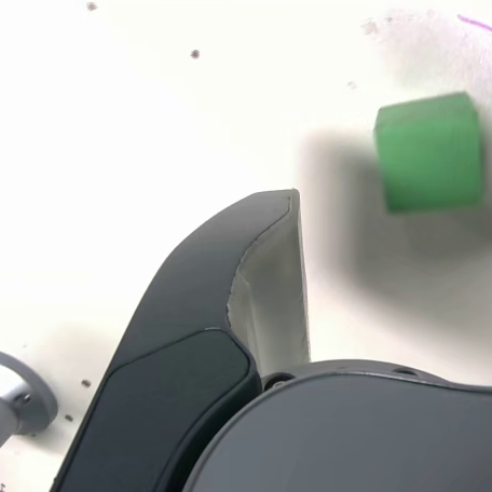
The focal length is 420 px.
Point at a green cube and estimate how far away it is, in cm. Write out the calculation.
Pixel: (429, 152)
Edge pixels: (379, 160), (482, 146)
Apparent size = √((482 - 379)² + (160 - 146)²) = 104 px
Actual size ≈ 4.0 cm
Depth = focal length × actual size / apparent size = 420 × 4.0 / 104 = 16.2 cm
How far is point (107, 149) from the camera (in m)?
0.248
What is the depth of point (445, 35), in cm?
18.2
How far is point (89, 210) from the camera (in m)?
0.274
